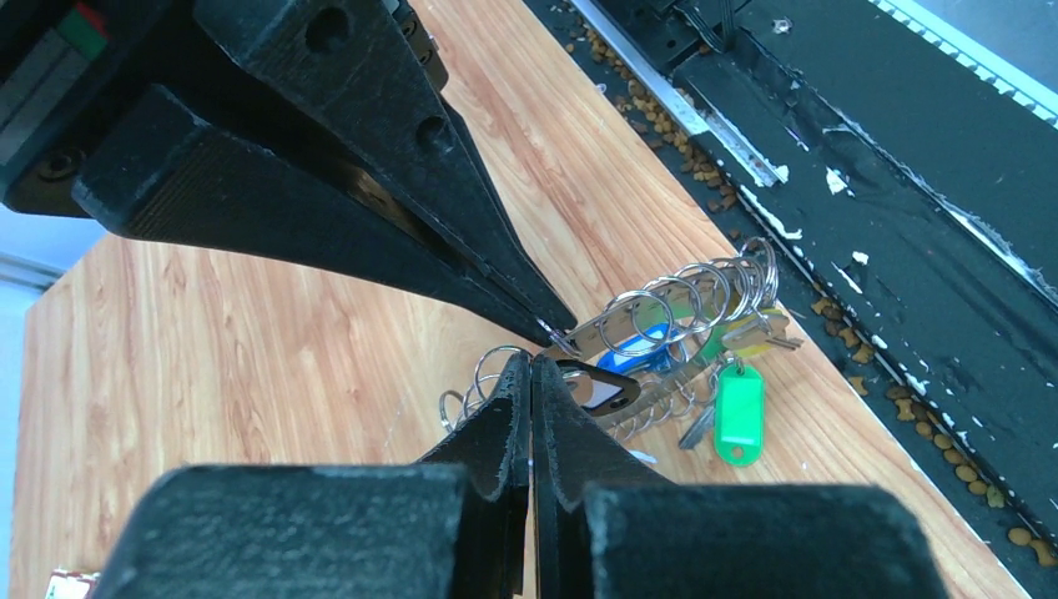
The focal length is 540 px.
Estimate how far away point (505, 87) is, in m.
0.408
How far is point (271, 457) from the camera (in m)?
0.404
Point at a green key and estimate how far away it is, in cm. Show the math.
Position in the image: (740, 383)
Edge pixels: (738, 464), (741, 366)
Size in the image = √((741 − 738)² + (464 − 366)²) = 98 px
Physical size ≈ 4.7 cm
Distance from the camera = focal length × physical size ÷ size in the image = 540 × 4.7 ÷ 98 = 25.9 cm
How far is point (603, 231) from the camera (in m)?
0.332
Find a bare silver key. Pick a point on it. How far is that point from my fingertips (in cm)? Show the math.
Where the fingertips would meet: pixel (533, 367), depth ≈ 14.9 cm
Bare silver key: pixel (703, 423), depth ≈ 27.1 cm
Ahead = object depth − fingertip depth = 27.1 − 14.9 = 12.2 cm
Right of the fingertips ≈ 8.4 cm
Down from the fingertips ≈ 4.3 cm
Distance = √(ahead² + right² + down²) = √(12.2² + 8.4² + 4.3²) = 15.4 cm
